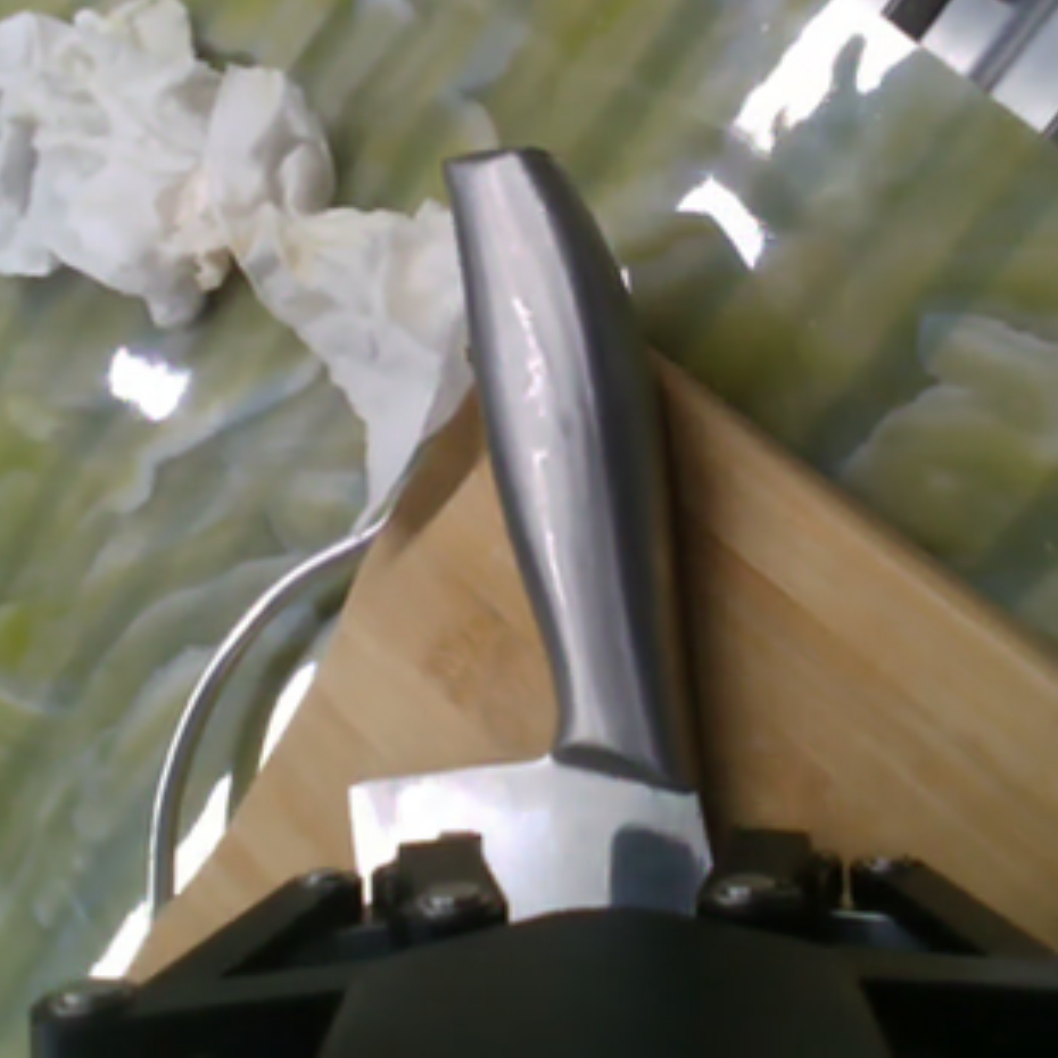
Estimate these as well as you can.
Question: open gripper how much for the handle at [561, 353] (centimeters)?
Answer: 2.8 centimeters

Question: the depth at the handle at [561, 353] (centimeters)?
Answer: 25.5 centimeters

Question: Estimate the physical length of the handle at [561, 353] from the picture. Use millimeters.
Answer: 100 millimeters

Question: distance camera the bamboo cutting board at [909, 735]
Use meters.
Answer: 0.254 meters

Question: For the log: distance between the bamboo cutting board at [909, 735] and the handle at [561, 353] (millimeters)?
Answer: 85 millimeters

